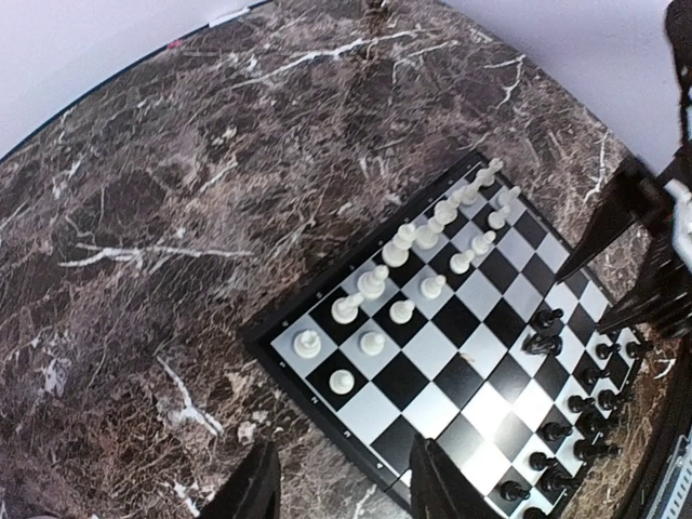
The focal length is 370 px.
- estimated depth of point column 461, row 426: 0.238 meters
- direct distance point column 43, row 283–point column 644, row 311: 0.399 meters
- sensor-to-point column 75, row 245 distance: 0.261 meters
